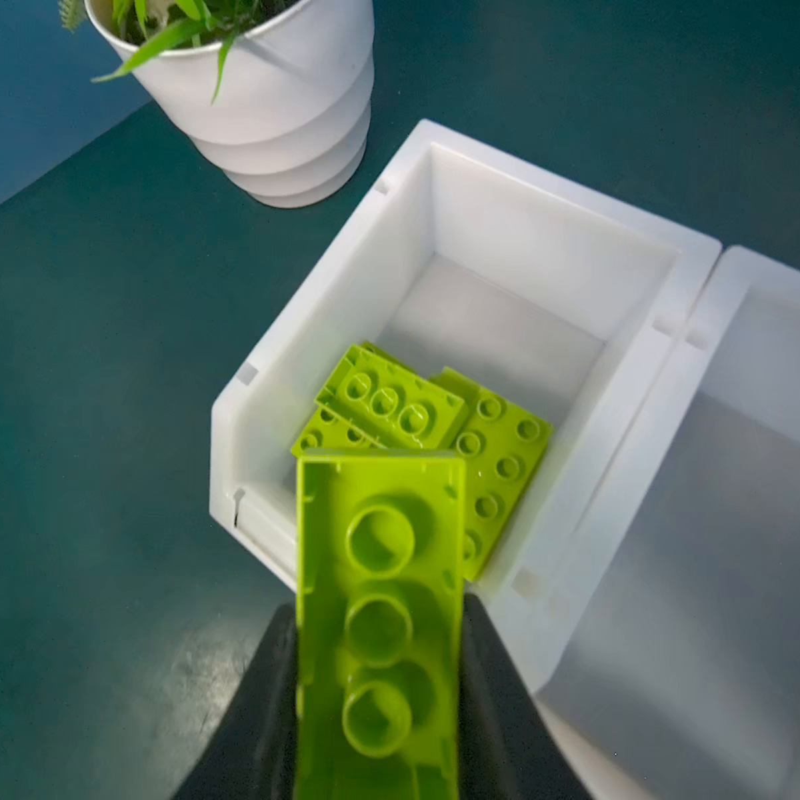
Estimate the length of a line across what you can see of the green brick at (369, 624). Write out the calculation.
Physical size ~ 2.7 cm
Endpoints: (298, 624), (460, 625)
Apparent size = sqrt((460 - 298)**2 + (625 - 624)**2) = 162 px
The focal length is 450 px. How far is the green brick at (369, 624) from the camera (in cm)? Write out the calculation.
Depth = focal length * physical size / apparent size = 450 * 2.7 / 162 = 7.5 cm
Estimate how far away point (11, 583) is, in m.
0.241
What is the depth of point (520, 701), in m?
0.066
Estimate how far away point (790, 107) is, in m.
0.242
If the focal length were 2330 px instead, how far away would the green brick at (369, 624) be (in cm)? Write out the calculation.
Depth = focal length * physical size / apparent size = 2330 * 2.7 / 162 = 38.8 cm
